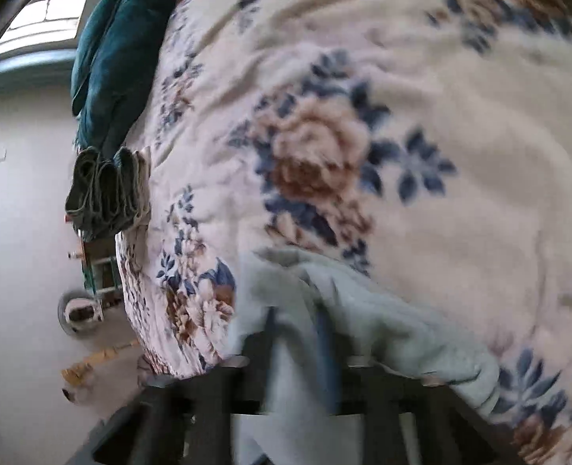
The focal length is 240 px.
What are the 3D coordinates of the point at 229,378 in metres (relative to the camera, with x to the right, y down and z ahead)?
(-0.019, 0.047, 0.067)

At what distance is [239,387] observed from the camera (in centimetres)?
6.6

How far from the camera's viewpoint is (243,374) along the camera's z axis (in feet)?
0.235

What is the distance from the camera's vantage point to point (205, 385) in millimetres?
62

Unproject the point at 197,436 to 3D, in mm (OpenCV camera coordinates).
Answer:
(-23, 50, 41)

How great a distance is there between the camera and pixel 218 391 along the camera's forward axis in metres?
0.060

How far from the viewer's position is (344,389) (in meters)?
0.063

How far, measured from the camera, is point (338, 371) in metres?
0.072

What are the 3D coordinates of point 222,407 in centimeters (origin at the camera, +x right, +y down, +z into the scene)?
(-1.9, 4.8, 5.2)

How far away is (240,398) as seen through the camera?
0.201 feet

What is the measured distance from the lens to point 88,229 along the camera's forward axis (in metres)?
0.407

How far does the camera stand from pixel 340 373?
2.77 inches
